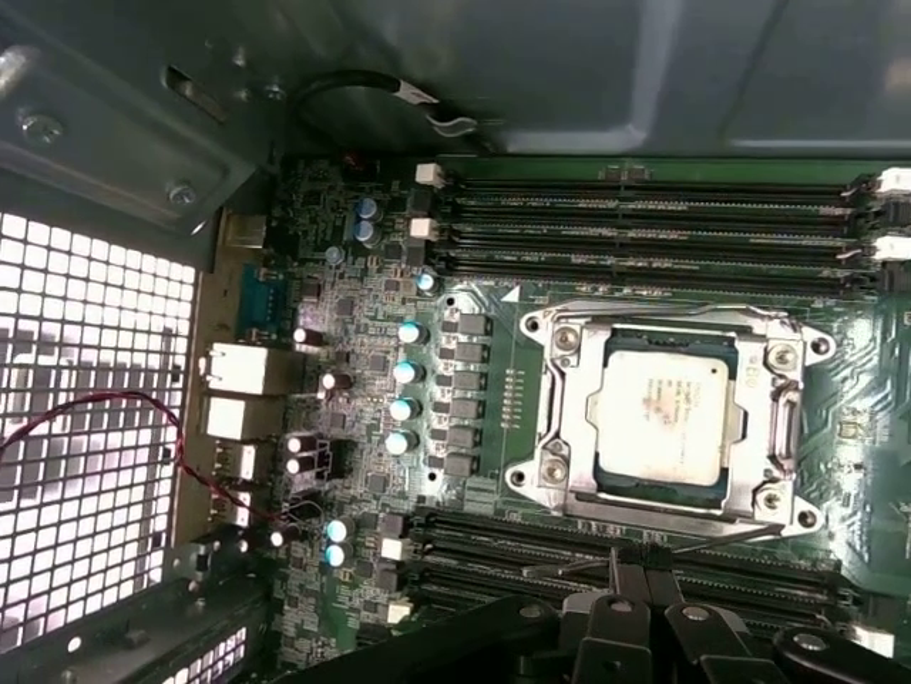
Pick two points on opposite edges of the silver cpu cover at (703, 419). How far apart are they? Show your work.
Physical span ≈ 8.2 cm
Opposite edges: (540, 407), (799, 426)
Apparent span = √((799 − 540)² + (426 − 407)²) = 260 px
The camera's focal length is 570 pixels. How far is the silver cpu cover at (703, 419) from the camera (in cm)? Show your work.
Depth = focal length × physical span / apparent span = 570 × 8.2 / 260 = 18.0 cm
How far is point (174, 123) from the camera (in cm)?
15.0
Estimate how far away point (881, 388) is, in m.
0.177
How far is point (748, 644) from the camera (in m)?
0.096
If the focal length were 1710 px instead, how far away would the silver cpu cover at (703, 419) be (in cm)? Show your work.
Depth = focal length × physical span / apparent span = 1710 × 8.2 / 260 = 53.9 cm
